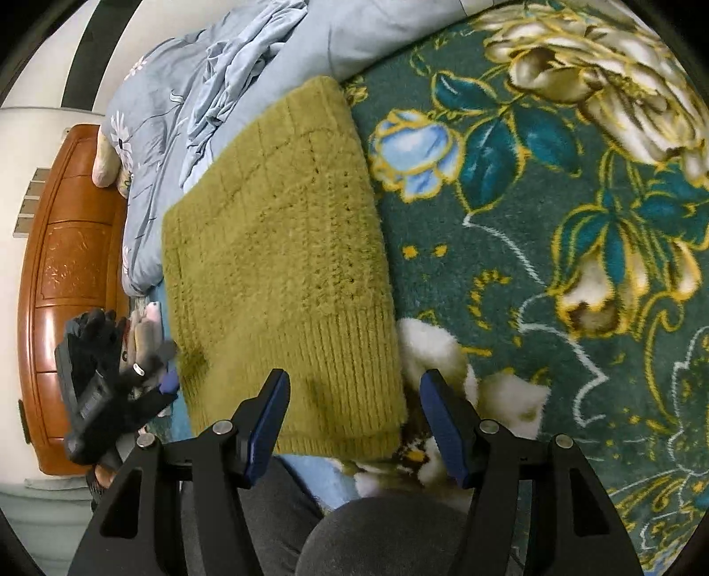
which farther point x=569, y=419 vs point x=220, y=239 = Point x=220, y=239.
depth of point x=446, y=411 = 86 mm.
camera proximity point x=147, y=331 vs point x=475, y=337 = Point x=475, y=337.
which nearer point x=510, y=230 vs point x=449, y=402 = Point x=449, y=402.
